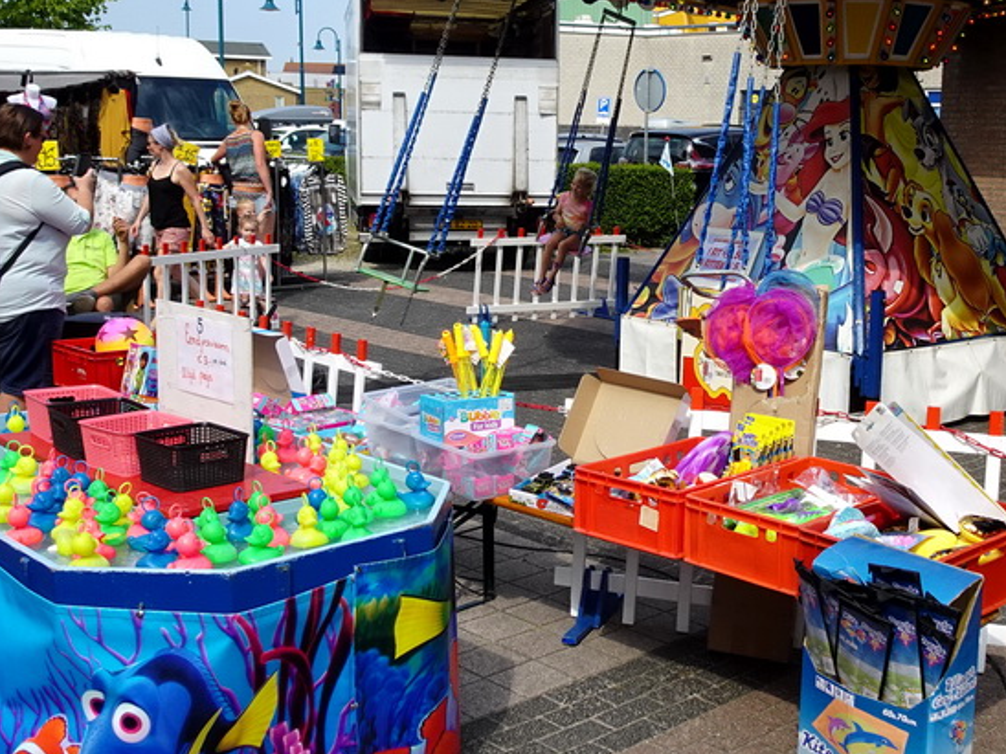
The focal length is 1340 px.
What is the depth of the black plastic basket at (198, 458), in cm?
378.1
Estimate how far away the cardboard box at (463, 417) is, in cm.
547.3
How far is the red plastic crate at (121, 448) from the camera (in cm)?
391.6
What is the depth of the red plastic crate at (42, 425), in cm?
435.2
